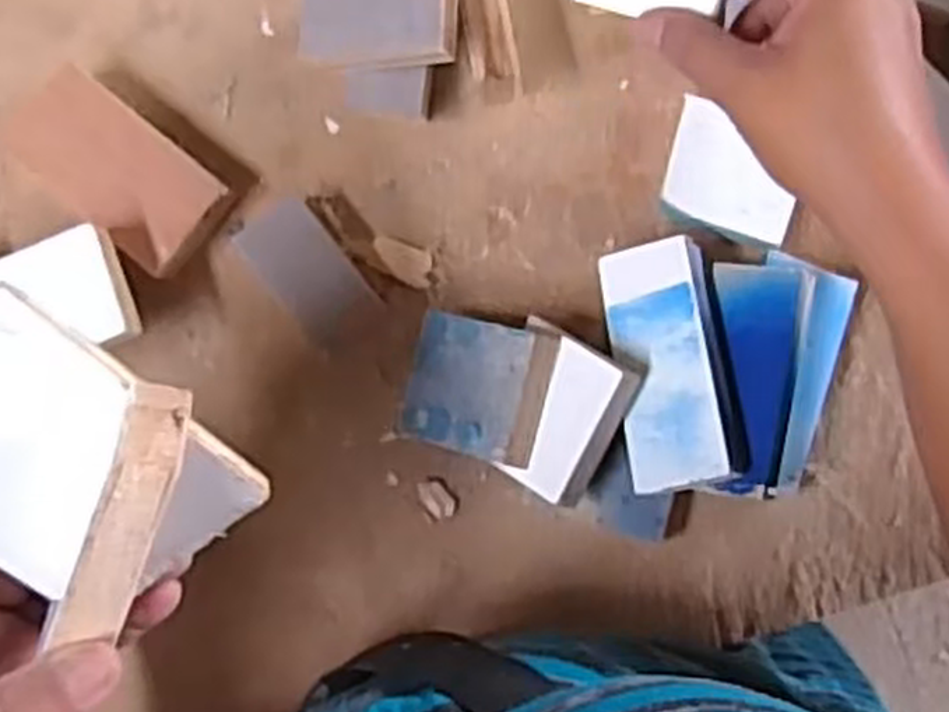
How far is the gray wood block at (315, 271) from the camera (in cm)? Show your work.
Edge pixels: (258, 209), (352, 330)
True size ~ 6.1 cm
Size in pixels = sqrt((352 - 258)**2 + (330 - 209)**2) = 153 px
Focal length ~ 1120 px
Distance = focal length * true size / size in pixels = 1120 * 6.1 / 153 = 44.7 cm
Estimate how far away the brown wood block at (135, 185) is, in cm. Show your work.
Edge pixels: (29, 96), (207, 243)
True size ~ 9.1 cm
Size in pixels = sqrt((207 - 29)**2 + (243 - 96)**2) = 231 px
Distance = focal length * true size / size in pixels = 1120 * 9.1 / 231 = 44.1 cm
